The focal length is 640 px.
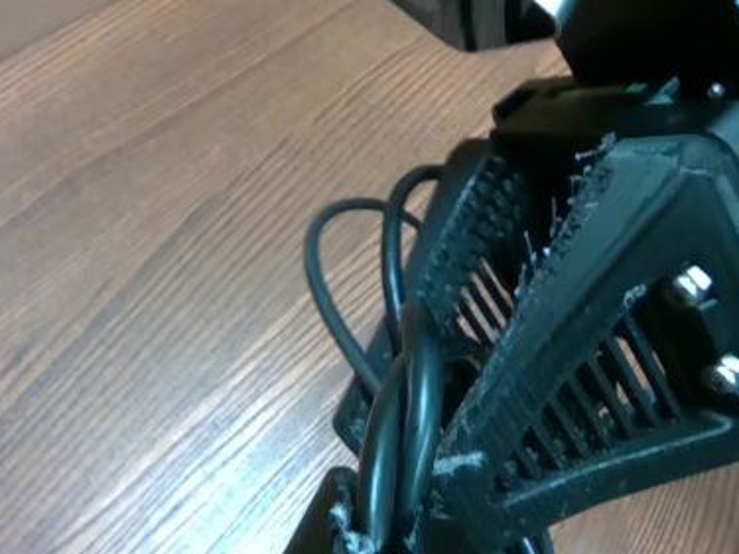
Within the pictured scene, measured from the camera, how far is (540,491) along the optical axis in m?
0.11

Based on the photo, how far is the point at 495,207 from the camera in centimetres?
15.3

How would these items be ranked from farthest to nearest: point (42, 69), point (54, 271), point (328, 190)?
point (42, 69)
point (328, 190)
point (54, 271)

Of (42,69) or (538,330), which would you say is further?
(42,69)

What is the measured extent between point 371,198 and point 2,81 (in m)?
0.35

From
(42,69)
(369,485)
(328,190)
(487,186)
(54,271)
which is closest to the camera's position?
(369,485)

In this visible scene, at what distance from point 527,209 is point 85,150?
0.49 m

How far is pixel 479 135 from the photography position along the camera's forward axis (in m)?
0.60

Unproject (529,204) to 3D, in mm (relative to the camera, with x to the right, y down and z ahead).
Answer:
(39, -18, 155)

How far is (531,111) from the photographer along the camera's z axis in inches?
6.03

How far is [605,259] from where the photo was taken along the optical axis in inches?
3.95

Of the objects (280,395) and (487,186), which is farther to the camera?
(280,395)

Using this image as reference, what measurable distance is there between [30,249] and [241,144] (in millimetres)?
187

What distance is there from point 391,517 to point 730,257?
0.07m

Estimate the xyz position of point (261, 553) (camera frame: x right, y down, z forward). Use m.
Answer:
(-0.065, 0.166, 0.388)

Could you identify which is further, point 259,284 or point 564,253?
point 259,284

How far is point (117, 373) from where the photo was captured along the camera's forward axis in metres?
0.44

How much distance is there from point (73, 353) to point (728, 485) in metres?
0.46

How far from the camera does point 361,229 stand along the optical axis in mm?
527

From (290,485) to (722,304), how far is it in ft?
1.15

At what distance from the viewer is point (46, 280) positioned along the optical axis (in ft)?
1.56

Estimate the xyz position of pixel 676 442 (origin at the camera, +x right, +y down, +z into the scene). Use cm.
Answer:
(5.6, 3.0, 11.4)

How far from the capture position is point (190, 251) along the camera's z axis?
50.1 centimetres
